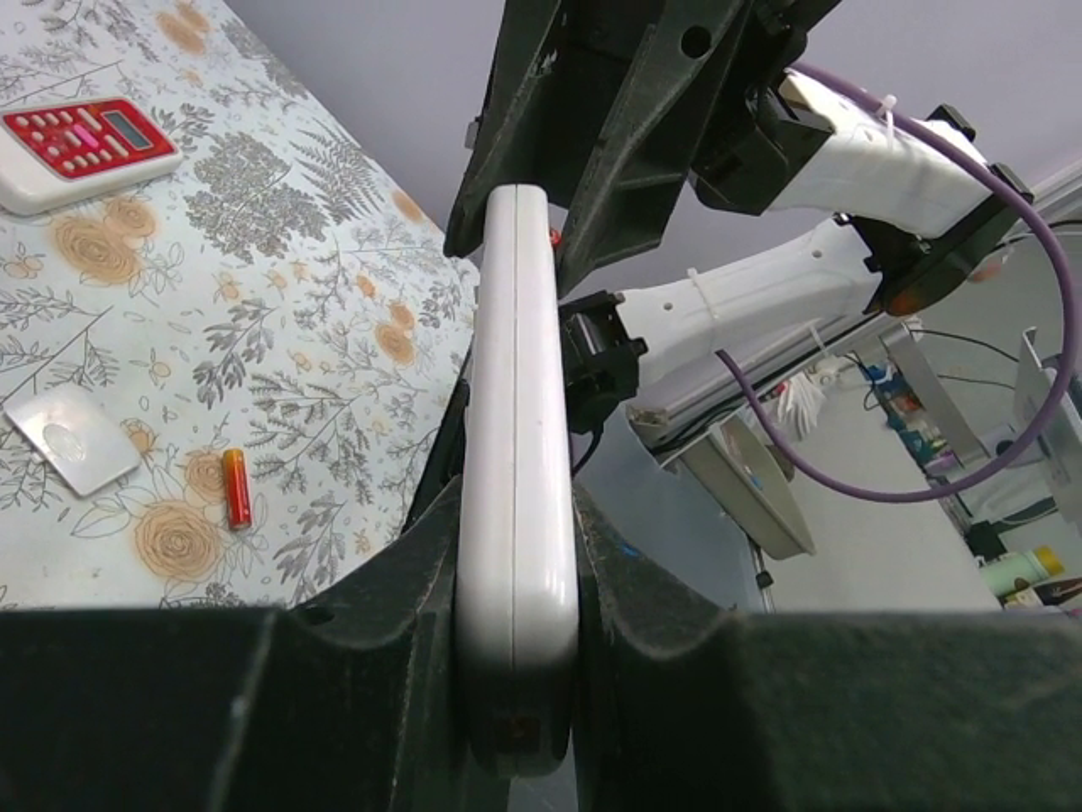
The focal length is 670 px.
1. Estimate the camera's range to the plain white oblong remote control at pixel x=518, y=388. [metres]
It's roughly 0.11 metres from the lens.
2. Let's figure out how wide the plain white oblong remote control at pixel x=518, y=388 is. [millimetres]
The plain white oblong remote control at pixel x=518, y=388: about 16 millimetres.
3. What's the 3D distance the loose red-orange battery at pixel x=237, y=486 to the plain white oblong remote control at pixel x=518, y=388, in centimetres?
That's roughly 27 centimetres.
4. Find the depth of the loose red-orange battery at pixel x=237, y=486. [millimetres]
Roughly 339 millimetres.
